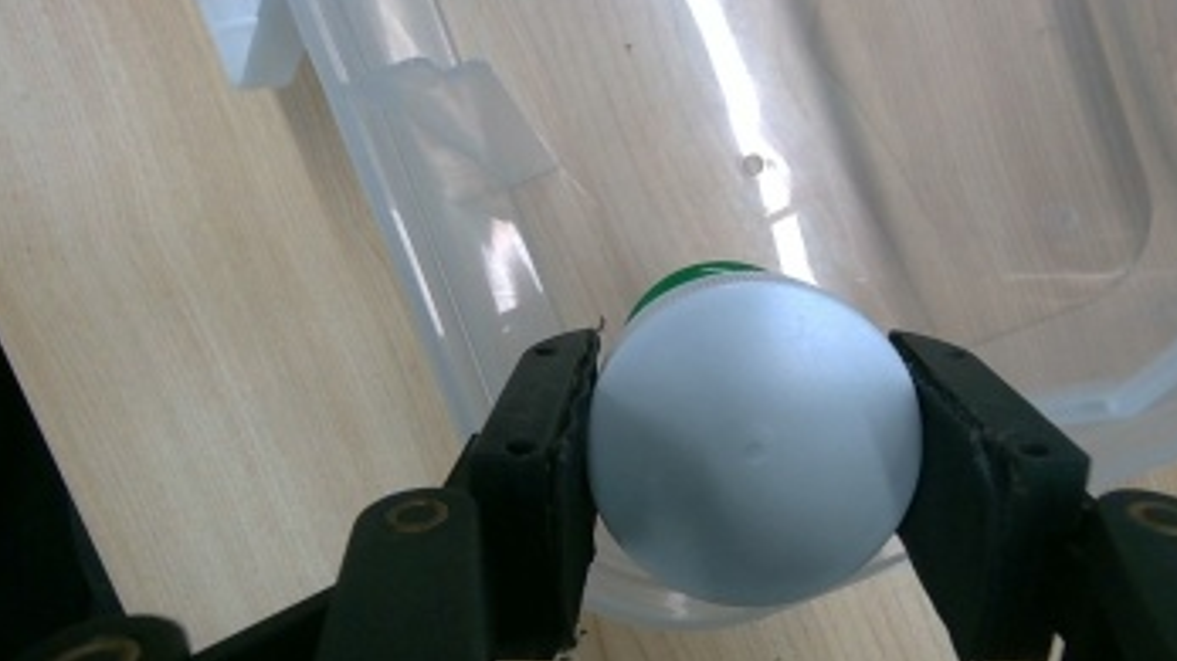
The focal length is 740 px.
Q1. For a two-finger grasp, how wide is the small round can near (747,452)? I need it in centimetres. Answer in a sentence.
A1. The true width of the small round can near (747,452) is 3.9 centimetres.

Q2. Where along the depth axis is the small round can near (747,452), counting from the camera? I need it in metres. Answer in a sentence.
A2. The small round can near (747,452) has a depth from the camera of 0.084 metres.

